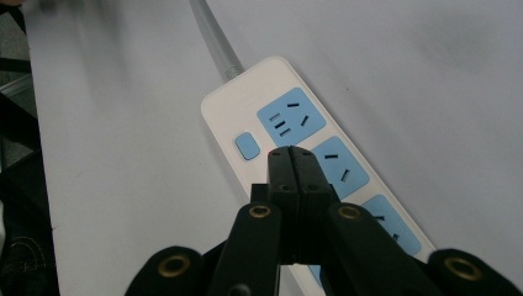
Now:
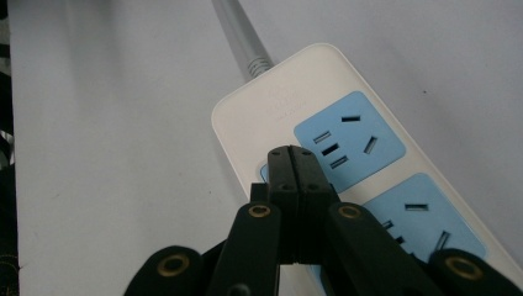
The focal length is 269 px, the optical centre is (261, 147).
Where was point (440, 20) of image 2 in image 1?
[359, 39]
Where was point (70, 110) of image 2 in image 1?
[87, 108]
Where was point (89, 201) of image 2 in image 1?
[106, 176]
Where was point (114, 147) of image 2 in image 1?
[124, 135]
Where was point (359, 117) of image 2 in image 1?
[298, 104]
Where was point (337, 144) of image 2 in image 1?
[284, 121]
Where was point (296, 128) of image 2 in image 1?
[258, 112]
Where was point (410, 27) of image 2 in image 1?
[339, 44]
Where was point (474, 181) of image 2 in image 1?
[377, 146]
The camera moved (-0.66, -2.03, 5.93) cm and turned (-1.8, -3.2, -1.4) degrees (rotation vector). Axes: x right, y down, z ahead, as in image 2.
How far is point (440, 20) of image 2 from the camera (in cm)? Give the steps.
Same point in image 1: (359, 39)
Lens distortion: small
Corrected for the turn = (359, 39) rotated by (1.8, 3.2, 1.4) degrees = (381, 29)
Parallax in x = 381 - 440 = -59 px
Pixels from centre = 381 - 261 = 120 px
Depth = (focal length * move right - pixels from centre * move ahead) / parallax = (269 * (-0.66) - 120 * 5.93) / (-59) = (-177.54 - 711.6) / (-59) = -889.14 / (-59) = 15.1 cm
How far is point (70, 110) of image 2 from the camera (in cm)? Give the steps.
Same point in image 1: (87, 108)
Lens distortion: small
Corrected for the turn = (87, 108) rotated by (1.8, 3.2, 1.4) degrees = (108, 97)
Parallax in x = 108 - 70 = 38 px
Pixels from centre = 108 - 261 = -153 px
Depth = (focal length * move right - pixels from centre * move ahead) / parallax = (269 * (-0.66) - (-153) * 5.93) / 38 = (-177.54 - (-907.29)) / 38 = 729.75 / 38 = 19.2 cm
